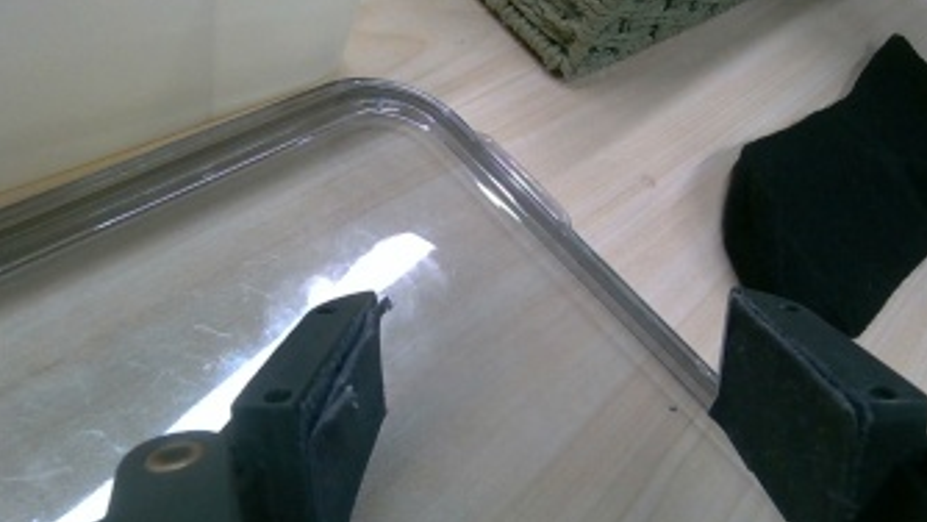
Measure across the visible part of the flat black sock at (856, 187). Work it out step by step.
Physical size ≈ 7.9 cm
Edges: (799, 119), (919, 261)
Size in the image = √((919 - 799)² + (261 - 119)²) = 186 px
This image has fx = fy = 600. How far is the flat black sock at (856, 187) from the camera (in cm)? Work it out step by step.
Distance = focal length · physical size / size in the image = 600 · 7.9 / 186 = 25.5 cm
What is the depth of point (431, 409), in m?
0.145
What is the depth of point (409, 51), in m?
0.203
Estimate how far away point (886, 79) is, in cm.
32.3
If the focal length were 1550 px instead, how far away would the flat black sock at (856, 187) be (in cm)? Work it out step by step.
Distance = focal length · physical size / size in the image = 1550 · 7.9 / 186 = 65.8 cm
